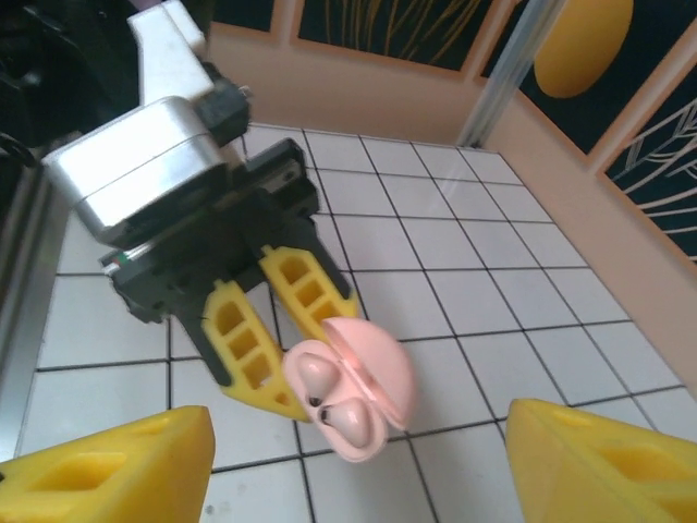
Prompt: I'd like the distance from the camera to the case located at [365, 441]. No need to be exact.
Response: 6 in

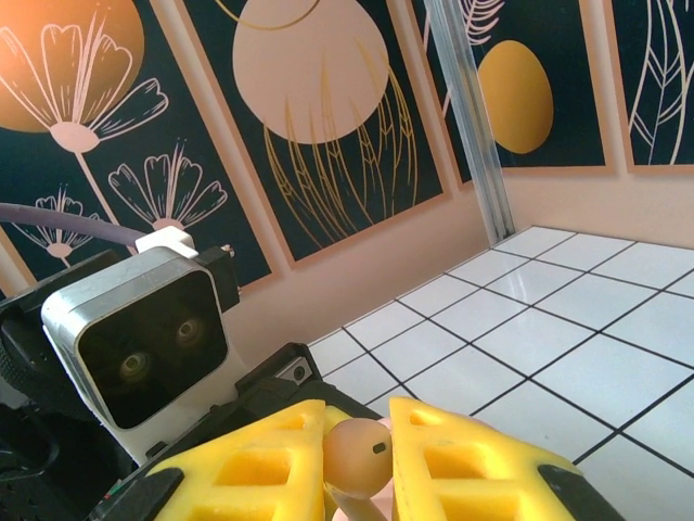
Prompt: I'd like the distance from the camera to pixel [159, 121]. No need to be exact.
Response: 24 in

